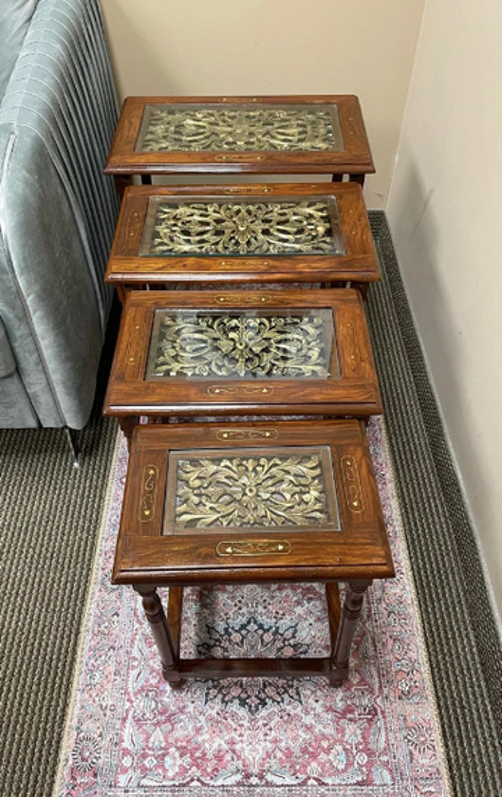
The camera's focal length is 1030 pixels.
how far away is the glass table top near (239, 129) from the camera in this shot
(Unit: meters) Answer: About 2.039 meters.
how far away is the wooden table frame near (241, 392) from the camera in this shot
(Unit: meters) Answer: About 1.609 meters.
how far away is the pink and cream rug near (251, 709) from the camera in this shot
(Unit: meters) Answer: About 1.664 meters.
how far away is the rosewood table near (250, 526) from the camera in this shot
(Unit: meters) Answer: About 1.472 meters.
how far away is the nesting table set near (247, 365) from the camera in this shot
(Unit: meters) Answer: About 1.658 meters.
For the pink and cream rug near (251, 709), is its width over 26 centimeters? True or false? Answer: true
